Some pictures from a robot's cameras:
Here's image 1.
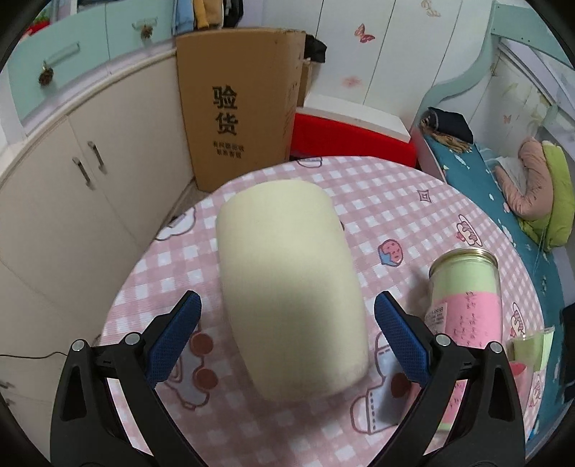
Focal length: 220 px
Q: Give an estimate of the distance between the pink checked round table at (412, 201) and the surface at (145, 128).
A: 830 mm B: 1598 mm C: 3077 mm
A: A: 830 mm
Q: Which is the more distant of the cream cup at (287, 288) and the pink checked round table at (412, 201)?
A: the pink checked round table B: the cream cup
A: A: the pink checked round table
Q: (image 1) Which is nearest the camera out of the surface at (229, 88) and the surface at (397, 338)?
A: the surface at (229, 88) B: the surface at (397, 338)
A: B: the surface at (397, 338)
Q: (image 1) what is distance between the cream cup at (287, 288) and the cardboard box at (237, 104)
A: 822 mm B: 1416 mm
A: A: 822 mm
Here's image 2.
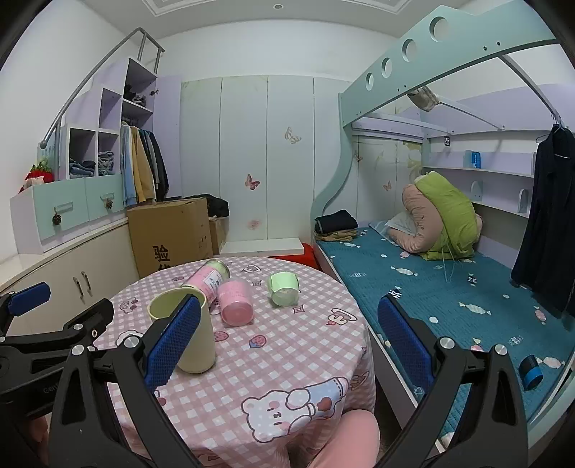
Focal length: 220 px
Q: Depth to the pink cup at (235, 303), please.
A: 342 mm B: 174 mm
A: A: 342 mm
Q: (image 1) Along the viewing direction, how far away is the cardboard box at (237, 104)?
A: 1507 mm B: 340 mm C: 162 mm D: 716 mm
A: D: 716 mm
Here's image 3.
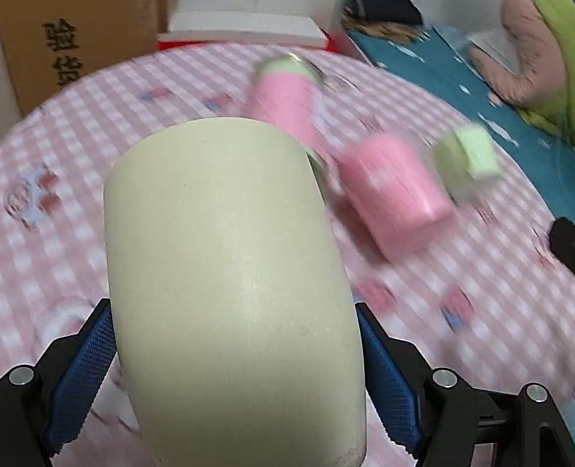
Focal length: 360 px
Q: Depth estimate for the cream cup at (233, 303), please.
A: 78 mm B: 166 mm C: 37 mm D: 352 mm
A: A: 78 mm
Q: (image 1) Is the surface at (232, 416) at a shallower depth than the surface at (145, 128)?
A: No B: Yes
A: B: Yes
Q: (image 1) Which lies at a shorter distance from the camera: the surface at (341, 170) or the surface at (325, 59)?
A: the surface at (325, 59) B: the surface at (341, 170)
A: B: the surface at (341, 170)
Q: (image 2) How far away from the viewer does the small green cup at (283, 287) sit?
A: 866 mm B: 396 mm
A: B: 396 mm
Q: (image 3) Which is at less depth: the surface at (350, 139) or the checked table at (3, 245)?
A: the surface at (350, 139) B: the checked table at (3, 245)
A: B: the checked table at (3, 245)
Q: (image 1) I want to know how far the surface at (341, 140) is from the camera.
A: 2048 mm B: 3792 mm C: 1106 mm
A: C: 1106 mm
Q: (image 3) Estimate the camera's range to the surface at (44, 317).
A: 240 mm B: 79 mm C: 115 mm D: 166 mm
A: D: 166 mm
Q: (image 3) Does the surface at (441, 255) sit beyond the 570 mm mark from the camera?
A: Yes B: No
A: B: No
